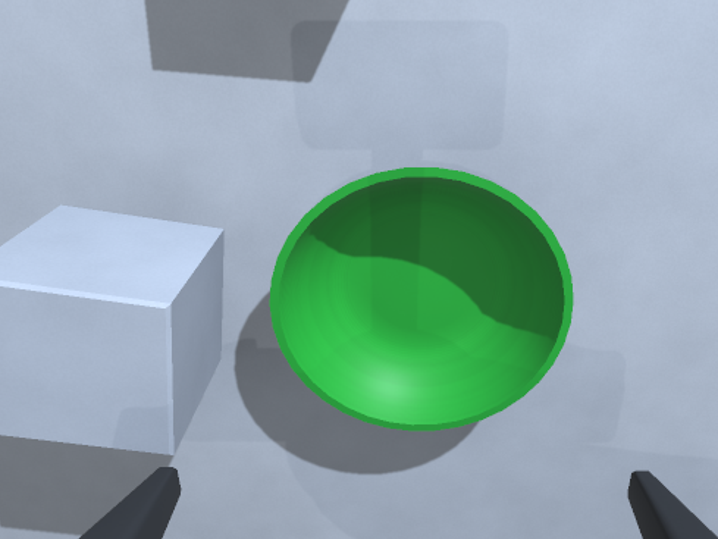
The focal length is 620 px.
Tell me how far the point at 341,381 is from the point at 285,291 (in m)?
0.043

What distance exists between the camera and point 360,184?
0.189m

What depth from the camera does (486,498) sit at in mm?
278

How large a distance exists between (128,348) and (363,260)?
83mm

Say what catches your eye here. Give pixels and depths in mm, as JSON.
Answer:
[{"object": "block", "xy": [97, 328], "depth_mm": 183}, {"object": "bowl", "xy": [422, 298], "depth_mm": 230}]

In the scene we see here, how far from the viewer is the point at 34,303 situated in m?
0.181

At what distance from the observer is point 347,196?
19.2 centimetres

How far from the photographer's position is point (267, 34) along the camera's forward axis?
0.648ft

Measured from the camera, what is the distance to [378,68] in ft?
0.652

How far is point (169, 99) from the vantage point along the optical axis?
0.209 m

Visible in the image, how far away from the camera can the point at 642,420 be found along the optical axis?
252 mm

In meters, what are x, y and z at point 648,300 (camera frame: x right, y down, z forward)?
(0.111, 0.012, 0.227)

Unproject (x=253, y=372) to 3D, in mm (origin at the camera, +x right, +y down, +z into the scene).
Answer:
(-42, 42, 256)
